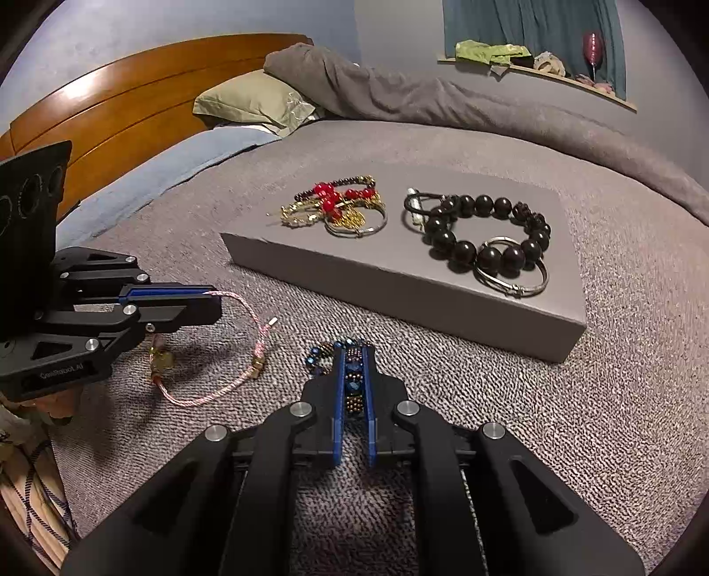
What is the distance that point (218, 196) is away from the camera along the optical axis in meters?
0.395

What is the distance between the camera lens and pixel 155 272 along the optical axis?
0.247 metres

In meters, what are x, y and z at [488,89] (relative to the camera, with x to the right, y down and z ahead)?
(1.007, -1.481, 1.401)

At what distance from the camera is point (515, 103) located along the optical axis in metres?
0.541

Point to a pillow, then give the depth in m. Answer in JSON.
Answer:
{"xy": [253, 102], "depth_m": 0.740}

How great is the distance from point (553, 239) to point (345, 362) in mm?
161

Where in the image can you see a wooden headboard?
[111, 102]

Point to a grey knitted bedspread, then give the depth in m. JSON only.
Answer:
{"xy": [531, 421], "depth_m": 0.101}

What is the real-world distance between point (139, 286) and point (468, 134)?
2.385 feet

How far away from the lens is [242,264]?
23.7 centimetres

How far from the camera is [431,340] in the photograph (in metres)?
0.154

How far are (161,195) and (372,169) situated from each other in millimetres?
514

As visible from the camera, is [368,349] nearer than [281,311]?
Yes

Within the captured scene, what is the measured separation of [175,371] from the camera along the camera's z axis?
0.479 feet

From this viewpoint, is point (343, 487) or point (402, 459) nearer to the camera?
point (402, 459)

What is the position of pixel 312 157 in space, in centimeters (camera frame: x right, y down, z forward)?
(-7.8, -26.6, 49.4)

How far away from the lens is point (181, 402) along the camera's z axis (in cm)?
12.8

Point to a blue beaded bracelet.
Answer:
[355, 381]

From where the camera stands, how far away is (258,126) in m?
0.729

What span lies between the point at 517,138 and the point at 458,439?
29.87 inches
